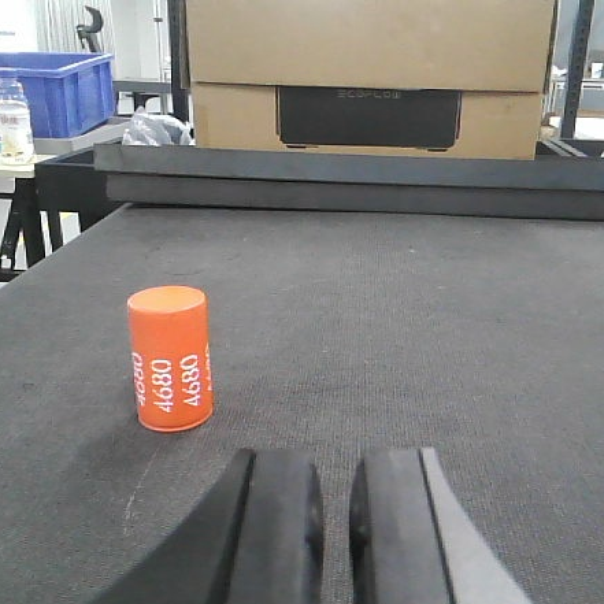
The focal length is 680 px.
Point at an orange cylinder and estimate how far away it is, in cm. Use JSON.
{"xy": [171, 359], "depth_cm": 39.6}
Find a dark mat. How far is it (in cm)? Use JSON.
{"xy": [521, 356], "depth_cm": 52.2}
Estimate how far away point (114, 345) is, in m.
0.531
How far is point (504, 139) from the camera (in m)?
0.915
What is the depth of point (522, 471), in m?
0.387
